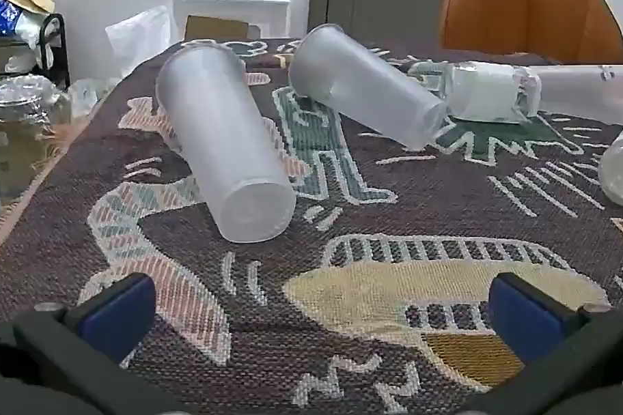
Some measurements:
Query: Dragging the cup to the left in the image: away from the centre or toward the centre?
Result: Away from the centre
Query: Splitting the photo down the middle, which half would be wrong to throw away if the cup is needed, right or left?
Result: Left
